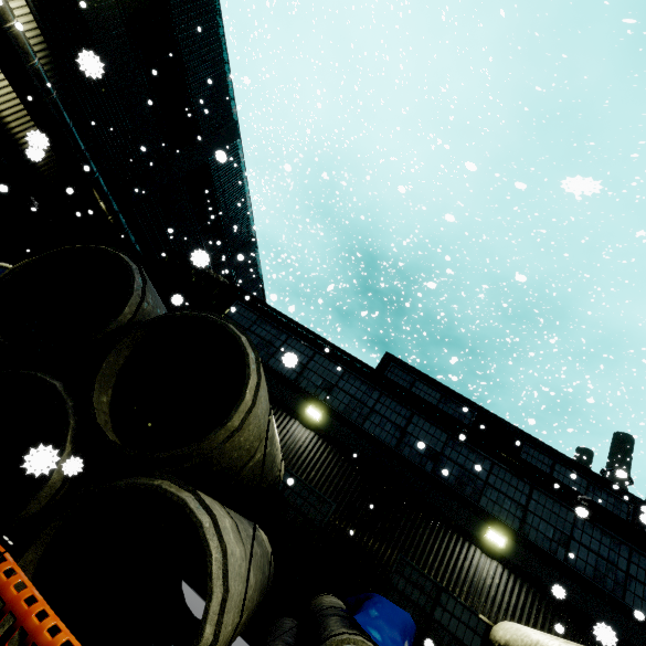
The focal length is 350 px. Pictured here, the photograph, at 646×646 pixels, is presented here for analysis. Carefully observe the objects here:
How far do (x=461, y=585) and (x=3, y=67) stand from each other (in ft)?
58.4

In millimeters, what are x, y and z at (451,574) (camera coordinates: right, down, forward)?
(3287, 6478, 9305)

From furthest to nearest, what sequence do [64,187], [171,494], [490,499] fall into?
[64,187], [490,499], [171,494]

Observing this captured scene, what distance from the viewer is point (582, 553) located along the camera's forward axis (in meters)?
9.82

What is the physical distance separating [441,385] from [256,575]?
471 inches

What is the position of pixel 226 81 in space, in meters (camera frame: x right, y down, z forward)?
(-4.53, -11.35, 16.24)

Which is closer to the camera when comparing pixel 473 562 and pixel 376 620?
pixel 376 620

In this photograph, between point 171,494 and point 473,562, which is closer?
point 171,494

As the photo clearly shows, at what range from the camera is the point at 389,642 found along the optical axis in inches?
176

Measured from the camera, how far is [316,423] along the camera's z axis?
11242mm

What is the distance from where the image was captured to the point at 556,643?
22.5 ft

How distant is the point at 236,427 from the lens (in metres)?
4.03

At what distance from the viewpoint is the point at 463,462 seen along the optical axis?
11.0 m

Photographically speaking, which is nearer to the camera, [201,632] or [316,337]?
[201,632]

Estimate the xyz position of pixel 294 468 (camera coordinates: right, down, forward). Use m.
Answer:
(-0.87, 4.28, 10.50)

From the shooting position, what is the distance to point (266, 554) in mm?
6753

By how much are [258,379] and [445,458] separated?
28.7 feet

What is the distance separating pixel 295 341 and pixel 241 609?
9.28m

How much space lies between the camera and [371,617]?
4779 millimetres

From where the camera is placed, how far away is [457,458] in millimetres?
10999

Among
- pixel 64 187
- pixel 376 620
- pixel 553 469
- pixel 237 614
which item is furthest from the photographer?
pixel 553 469

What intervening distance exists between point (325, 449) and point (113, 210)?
11624 mm

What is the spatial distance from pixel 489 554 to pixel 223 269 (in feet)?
65.7
